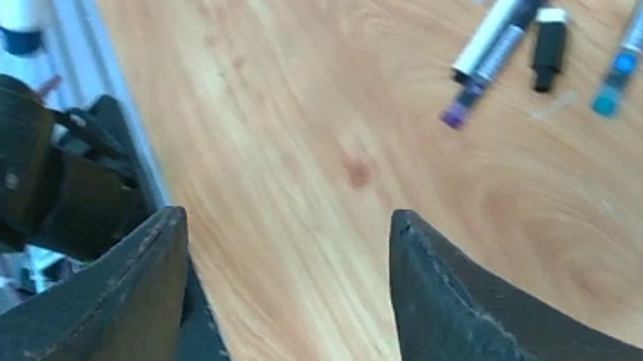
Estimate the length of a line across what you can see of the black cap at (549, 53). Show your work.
Actual size ~ 4.1 cm
Endpoints: (548, 91), (552, 8)
Size in pixels = sqrt((552 - 548)**2 + (91 - 8)**2) = 83 px
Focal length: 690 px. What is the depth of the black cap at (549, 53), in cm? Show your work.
Distance = focal length * actual size / size in pixels = 690 * 4.1 / 83 = 34.1 cm
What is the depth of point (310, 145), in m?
0.39
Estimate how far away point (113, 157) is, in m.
0.46
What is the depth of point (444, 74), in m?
0.36
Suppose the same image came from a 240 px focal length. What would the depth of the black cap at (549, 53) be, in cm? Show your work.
Distance = focal length * actual size / size in pixels = 240 * 4.1 / 83 = 11.9 cm
